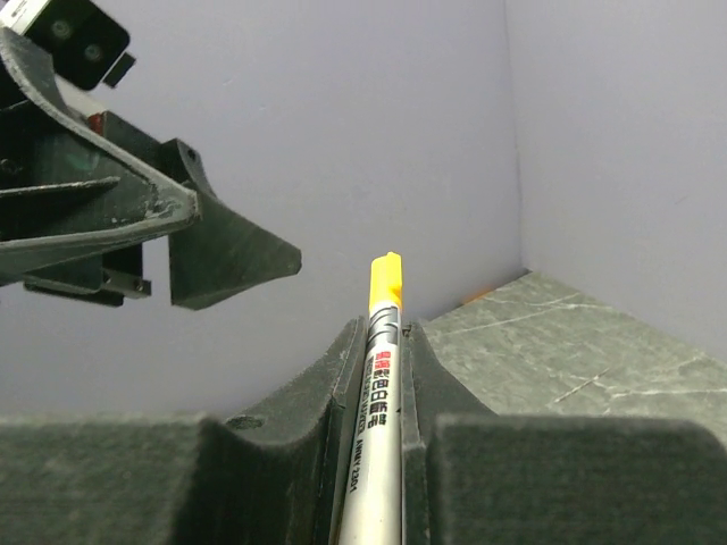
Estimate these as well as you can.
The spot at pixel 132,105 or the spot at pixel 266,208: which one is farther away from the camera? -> the spot at pixel 266,208
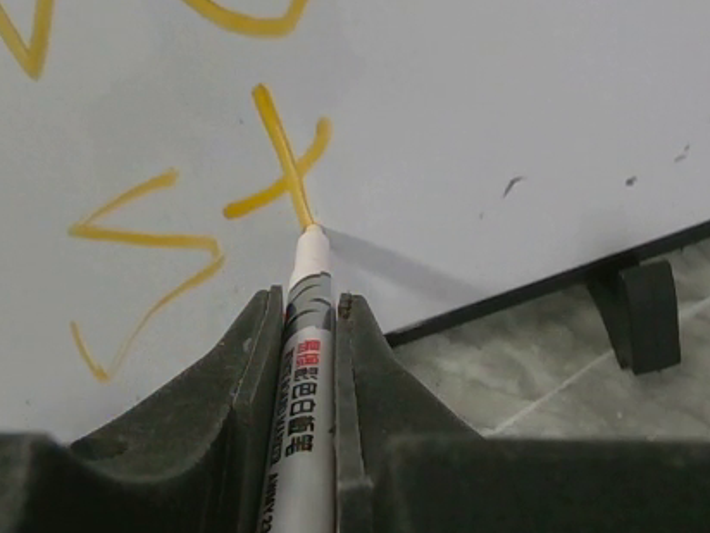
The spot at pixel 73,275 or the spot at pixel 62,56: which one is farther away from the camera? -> the spot at pixel 73,275
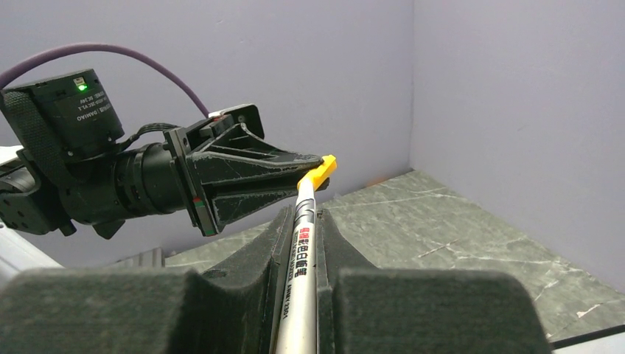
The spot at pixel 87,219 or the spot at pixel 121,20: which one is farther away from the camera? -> the spot at pixel 121,20
